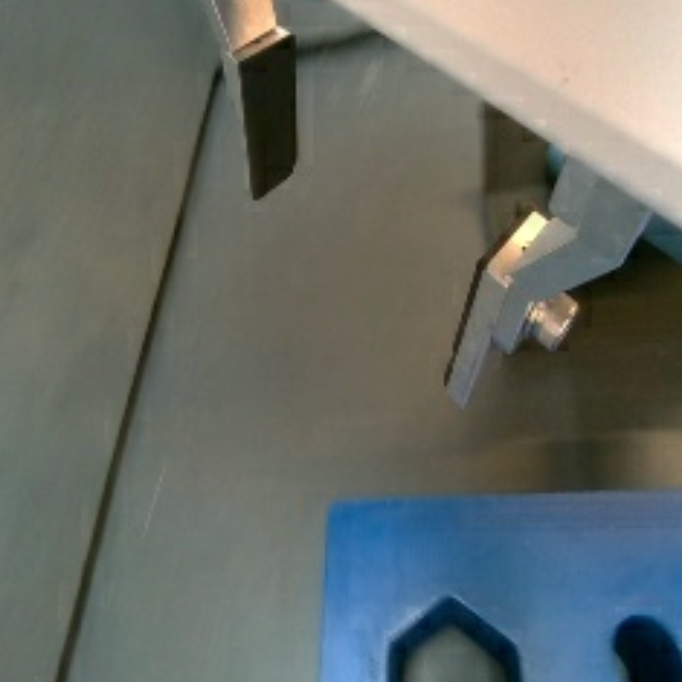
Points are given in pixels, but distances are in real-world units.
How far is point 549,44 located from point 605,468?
0.174 metres

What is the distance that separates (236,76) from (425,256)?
0.150 meters

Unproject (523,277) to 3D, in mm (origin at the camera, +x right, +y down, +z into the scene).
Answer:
(42, -11, 106)

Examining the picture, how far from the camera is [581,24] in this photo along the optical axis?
62 millimetres

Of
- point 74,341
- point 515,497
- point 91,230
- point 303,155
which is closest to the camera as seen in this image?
point 515,497

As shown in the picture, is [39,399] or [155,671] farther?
[39,399]

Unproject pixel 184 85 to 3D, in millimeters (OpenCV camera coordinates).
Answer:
(-124, -152, 358)

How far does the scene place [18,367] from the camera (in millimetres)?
228

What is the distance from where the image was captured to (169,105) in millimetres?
342

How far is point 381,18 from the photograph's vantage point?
0.262 ft

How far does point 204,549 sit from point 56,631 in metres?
0.073

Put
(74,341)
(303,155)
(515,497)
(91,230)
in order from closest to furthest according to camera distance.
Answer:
(515,497)
(74,341)
(91,230)
(303,155)

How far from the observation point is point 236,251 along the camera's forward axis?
0.301 metres

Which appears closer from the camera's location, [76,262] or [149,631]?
[149,631]

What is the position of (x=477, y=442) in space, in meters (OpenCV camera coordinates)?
(0.064, 0.036, 0.214)

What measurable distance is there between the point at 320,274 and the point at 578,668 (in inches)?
7.72

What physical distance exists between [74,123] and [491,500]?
11.75 inches

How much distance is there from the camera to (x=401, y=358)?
241 mm

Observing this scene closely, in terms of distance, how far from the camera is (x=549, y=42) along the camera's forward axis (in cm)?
6.4

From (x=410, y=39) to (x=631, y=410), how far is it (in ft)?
0.606

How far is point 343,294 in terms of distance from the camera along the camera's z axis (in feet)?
0.875

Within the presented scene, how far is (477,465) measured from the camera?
0.688 feet

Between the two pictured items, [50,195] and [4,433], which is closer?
[4,433]
